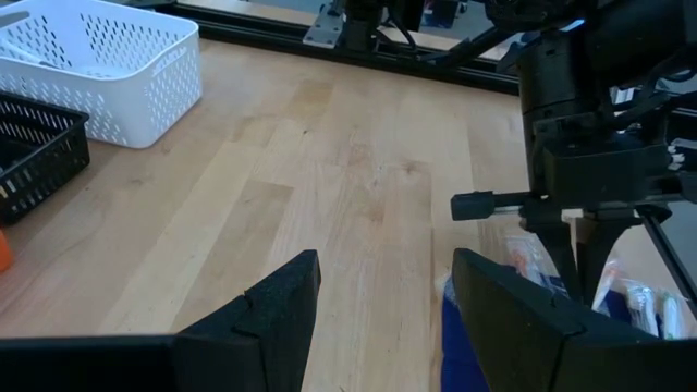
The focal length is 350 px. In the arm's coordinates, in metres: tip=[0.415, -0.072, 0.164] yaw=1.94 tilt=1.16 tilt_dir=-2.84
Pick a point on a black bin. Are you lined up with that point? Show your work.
Black bin: pixel (45, 152)
Spot straight below the gripper: below the image
Offset right in the image ≈ -0.246 m
Offset up in the image ≈ 0.166 m
Image right, in the arm's axes = (cos(yaw), sin(yaw)) = (cos(1.94), sin(1.94)) = (-0.361, 0.933)
Image up, in the arm's axes = (-sin(yaw), cos(yaw)) = (-0.933, -0.361)
Move = offset right × image right + offset up × image up = -0.246 × (-0.361, 0.933) + 0.166 × (-0.933, -0.361) = (-0.066, -0.289) m
Target = tip + move = (0.415, -0.072) + (-0.066, -0.289) = (0.349, -0.361) m
Distance to move = √((-0.066)² + (-0.289)²) = 0.296 m
Lined up (within 0.02 m)? 0.296 ≥ 0.02, so no
